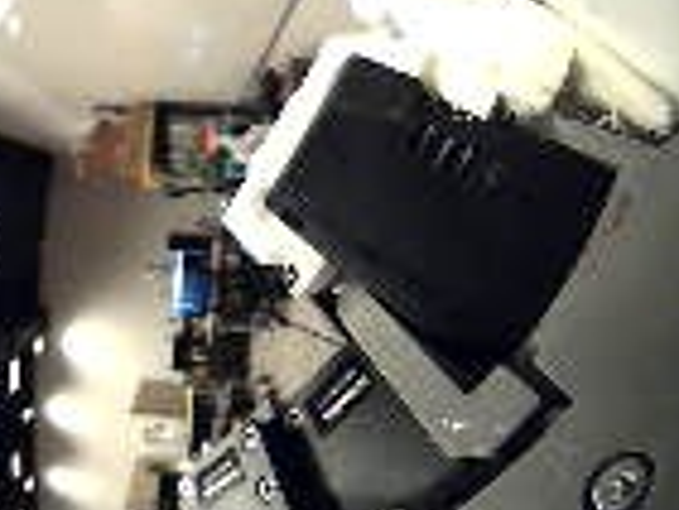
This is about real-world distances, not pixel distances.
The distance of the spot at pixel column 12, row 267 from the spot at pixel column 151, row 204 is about 2.6m.
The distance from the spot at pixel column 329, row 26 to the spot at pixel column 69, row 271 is 6.3m.
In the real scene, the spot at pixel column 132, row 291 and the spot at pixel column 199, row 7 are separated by 5.7m, point to point.
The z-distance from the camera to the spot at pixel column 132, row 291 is 5.6m.
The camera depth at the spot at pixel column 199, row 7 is 0.9m.
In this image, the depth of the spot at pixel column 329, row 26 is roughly 1.1m.
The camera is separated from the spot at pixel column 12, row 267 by 4.3m.
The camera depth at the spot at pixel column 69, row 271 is 5.3m.
